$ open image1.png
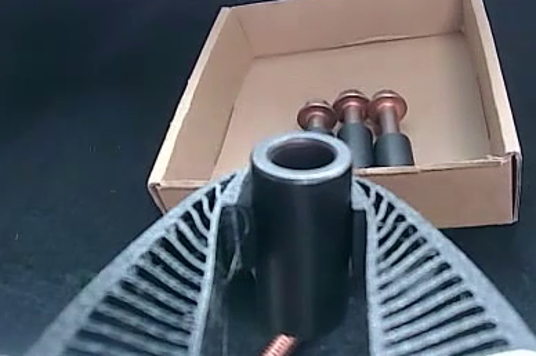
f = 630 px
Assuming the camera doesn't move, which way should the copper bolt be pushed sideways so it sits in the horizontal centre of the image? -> Left
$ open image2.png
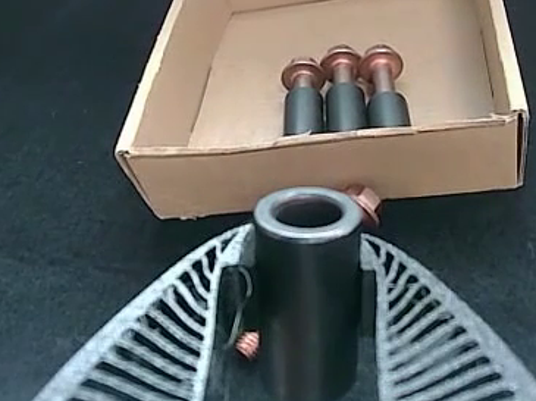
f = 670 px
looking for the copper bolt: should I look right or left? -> Right
